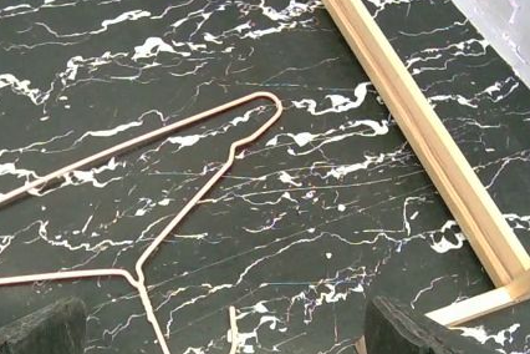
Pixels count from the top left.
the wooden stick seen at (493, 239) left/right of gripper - right
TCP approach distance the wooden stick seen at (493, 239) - 16.6 cm
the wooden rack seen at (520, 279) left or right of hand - right
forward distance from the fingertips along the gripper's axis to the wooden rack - 12.8 cm
